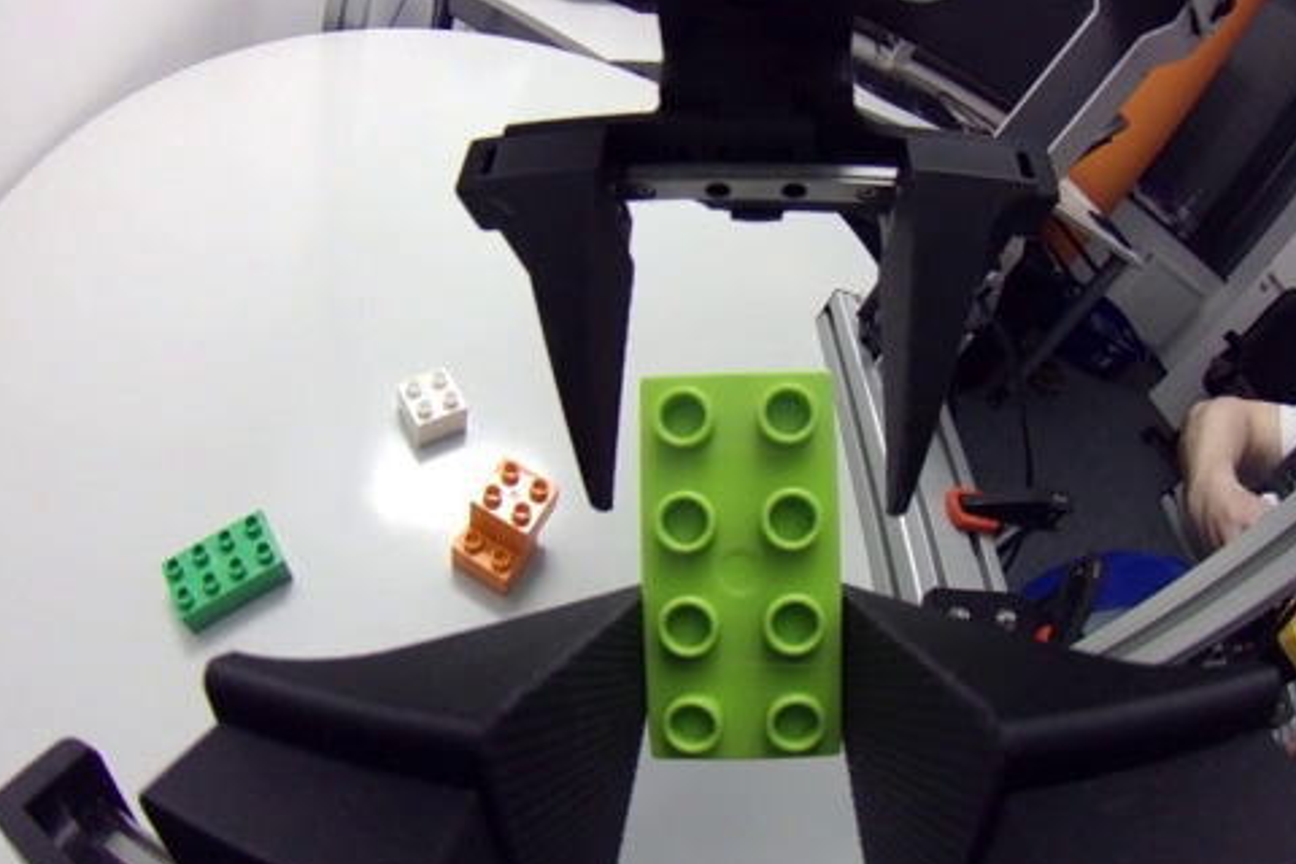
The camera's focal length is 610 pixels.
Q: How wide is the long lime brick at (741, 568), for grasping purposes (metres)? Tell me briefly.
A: That'd be about 0.031 metres.
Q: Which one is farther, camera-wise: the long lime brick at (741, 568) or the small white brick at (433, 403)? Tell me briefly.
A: It would be the small white brick.
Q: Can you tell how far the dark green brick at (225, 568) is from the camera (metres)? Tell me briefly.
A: Looks like 0.197 metres.
